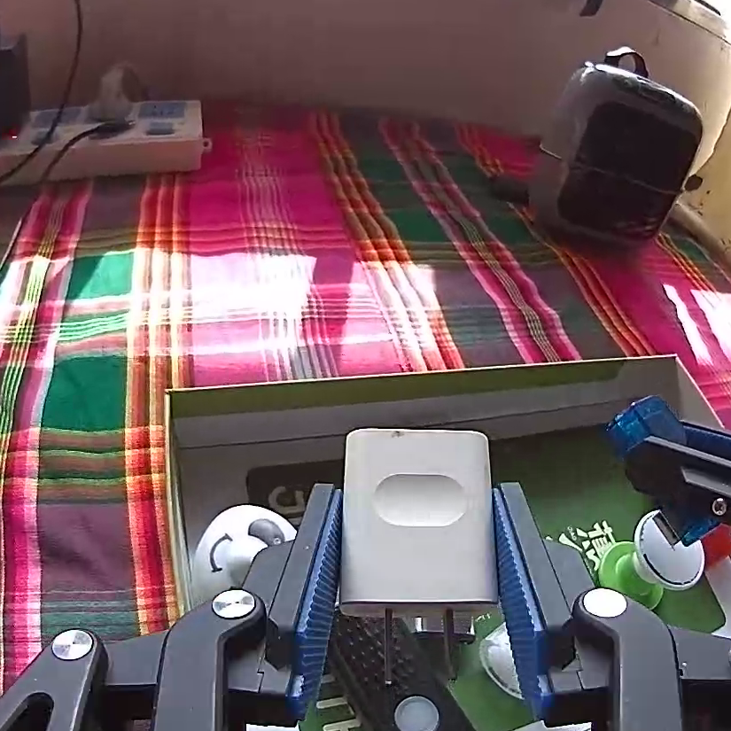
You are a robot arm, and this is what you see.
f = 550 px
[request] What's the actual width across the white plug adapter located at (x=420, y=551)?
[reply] Around 3.1cm across.
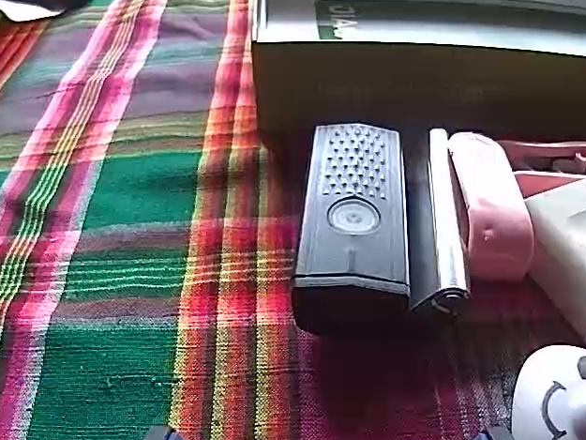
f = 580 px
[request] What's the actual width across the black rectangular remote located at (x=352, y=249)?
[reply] Around 2.6cm across.
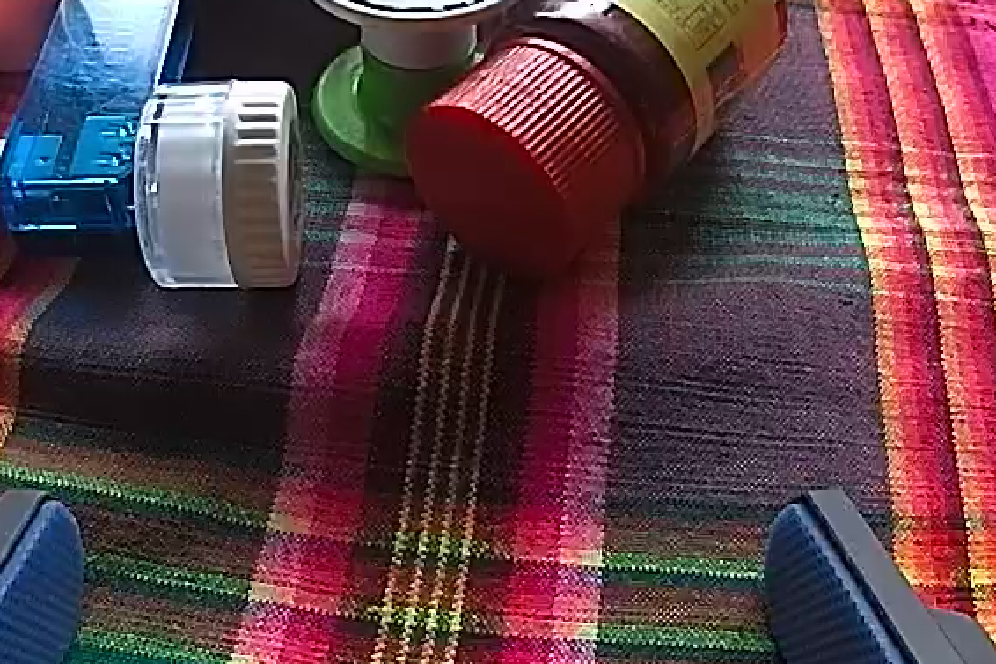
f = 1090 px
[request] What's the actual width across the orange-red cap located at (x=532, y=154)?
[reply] Around 2.9cm across.
